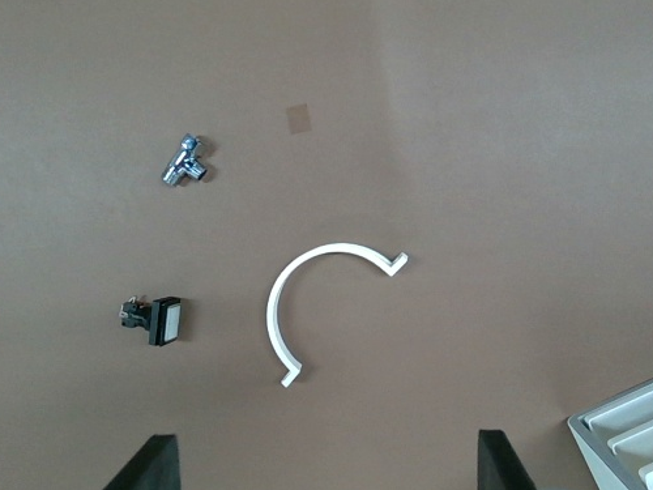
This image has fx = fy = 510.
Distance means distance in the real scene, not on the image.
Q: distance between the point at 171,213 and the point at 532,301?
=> About 41.8 centimeters.
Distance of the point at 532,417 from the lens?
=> About 56.6 centimeters.
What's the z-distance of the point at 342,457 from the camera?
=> About 58.7 centimeters.
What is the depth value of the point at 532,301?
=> About 55.5 centimeters.
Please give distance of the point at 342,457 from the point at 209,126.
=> About 40.8 centimeters.
